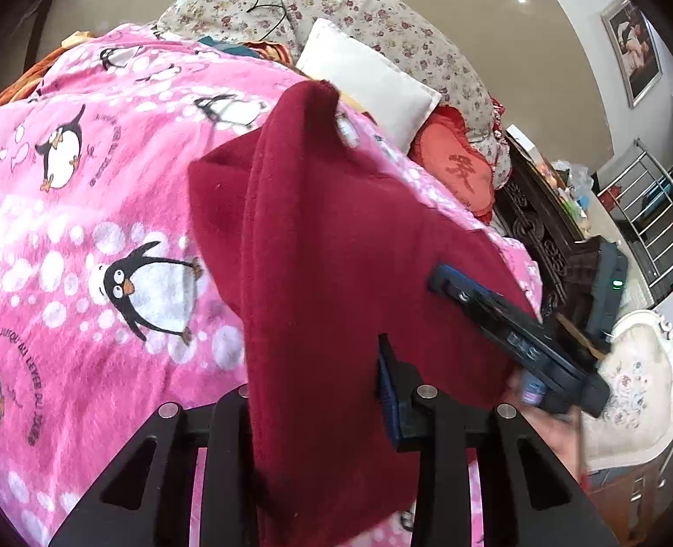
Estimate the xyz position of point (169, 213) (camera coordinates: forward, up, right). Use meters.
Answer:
(0.110, 0.029, -0.080)

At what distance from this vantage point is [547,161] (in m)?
1.02

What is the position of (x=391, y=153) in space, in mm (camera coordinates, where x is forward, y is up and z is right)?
(343, 167, 77)

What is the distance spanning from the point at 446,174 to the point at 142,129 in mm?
784

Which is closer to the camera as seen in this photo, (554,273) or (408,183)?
(408,183)

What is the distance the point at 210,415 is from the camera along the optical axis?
6.7 cm

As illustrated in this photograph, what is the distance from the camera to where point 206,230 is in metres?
0.11

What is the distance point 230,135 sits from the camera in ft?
0.45

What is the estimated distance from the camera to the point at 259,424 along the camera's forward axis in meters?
0.06

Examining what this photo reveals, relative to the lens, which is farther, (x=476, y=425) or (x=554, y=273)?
(x=554, y=273)

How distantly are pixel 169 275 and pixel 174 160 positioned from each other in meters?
0.06

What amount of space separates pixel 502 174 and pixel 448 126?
40.3cm

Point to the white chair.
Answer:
[637,377]

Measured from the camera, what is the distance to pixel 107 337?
87 millimetres

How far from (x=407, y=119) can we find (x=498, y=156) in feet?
1.80

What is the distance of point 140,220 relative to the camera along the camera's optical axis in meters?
0.10

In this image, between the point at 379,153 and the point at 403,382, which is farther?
the point at 379,153

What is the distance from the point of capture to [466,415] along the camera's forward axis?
0.07m
